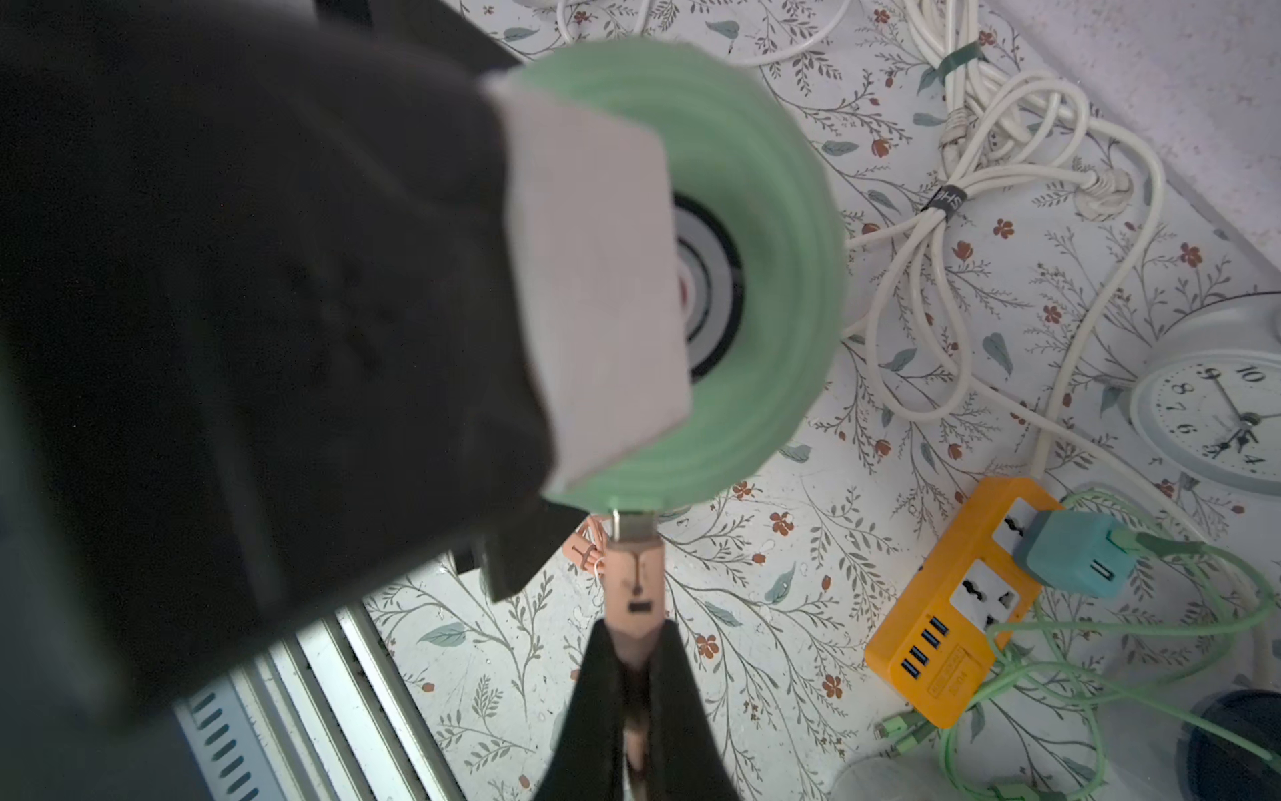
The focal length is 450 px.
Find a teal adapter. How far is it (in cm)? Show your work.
Location: (1071, 555)
Edge pixels: (1069, 593), (1082, 511)
Size in the image = √((1082 − 1069)² + (593 − 511)²) = 83 px
Actual size ≈ 4.6 cm
Depth = focal length × actual size ÷ size in the image = 450 × 4.6 ÷ 83 = 24.9 cm
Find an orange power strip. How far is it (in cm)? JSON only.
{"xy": [963, 604], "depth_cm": 28.9}
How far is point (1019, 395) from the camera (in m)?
0.34
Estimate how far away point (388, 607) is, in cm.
32.4
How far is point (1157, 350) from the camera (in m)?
0.31
